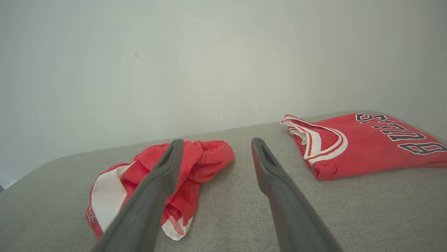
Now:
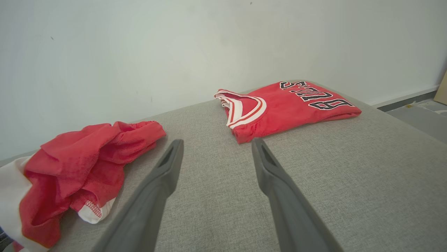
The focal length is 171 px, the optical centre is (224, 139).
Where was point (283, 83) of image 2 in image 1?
[359, 115]
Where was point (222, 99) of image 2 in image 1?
[291, 126]
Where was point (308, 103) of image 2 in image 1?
[398, 144]
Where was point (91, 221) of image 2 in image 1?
[172, 236]
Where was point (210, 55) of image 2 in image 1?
[273, 79]
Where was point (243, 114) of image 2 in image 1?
[323, 148]
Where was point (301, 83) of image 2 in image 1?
[381, 117]
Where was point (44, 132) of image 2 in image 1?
[115, 133]
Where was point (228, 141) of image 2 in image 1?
[304, 175]
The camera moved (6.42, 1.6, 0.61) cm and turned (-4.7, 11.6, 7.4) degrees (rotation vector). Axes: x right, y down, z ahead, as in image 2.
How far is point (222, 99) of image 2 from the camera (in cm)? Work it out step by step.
Match in image 1: (291, 126)
Lens distortion: small
Corrected for the turn = (291, 126) rotated by (4.7, -11.6, -7.4) degrees = (251, 107)
Disparity in x = 251 − 222 = 29 px
Pixels from centre = 251 − 224 = 27 px
Depth = (focal length × move right − pixels from centre × move ahead) ÷ disparity = (171 × 6.42 − 27 × 0.61) ÷ 29 = (1097.82 − 16.47) ÷ 29 = 1081.35 ÷ 29 = 37.3 cm
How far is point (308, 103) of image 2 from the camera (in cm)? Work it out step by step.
Match in image 1: (398, 144)
Lens distortion: too large to triangulate
Depth ≈ 29.3 cm
